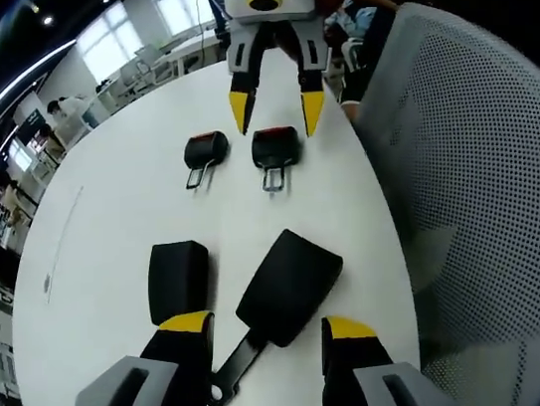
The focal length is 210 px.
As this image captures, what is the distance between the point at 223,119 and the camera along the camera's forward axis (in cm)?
31.0

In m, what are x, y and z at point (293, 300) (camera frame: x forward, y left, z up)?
(0.128, -0.016, -0.063)

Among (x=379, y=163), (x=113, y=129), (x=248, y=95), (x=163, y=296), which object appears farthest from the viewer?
(x=113, y=129)

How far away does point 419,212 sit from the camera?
0.538ft

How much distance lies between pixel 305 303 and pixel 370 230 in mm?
87

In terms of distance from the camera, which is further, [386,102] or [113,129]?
[113,129]

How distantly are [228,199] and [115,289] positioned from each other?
17.6cm

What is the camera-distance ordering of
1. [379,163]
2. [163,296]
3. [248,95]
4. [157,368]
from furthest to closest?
1. [379,163]
2. [248,95]
3. [163,296]
4. [157,368]

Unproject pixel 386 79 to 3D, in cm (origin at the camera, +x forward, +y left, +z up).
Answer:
(18.7, -13.4, 14.5)

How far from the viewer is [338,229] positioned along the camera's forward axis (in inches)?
6.95

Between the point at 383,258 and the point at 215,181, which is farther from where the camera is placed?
the point at 215,181

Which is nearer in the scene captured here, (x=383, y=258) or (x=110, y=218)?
(x=383, y=258)

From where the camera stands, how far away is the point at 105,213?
0.861 feet

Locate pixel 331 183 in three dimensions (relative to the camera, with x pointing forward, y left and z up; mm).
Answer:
(203, -61, 20)

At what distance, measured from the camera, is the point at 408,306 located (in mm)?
126

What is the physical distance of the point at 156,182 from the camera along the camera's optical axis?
0.264 m

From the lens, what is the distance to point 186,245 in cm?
16.4

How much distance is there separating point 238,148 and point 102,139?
19.60 inches

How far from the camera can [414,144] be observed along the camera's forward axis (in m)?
0.167

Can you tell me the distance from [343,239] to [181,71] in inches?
73.43

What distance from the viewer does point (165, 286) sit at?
148mm

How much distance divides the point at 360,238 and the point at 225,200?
0.138 metres

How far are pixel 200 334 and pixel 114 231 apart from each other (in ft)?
0.802
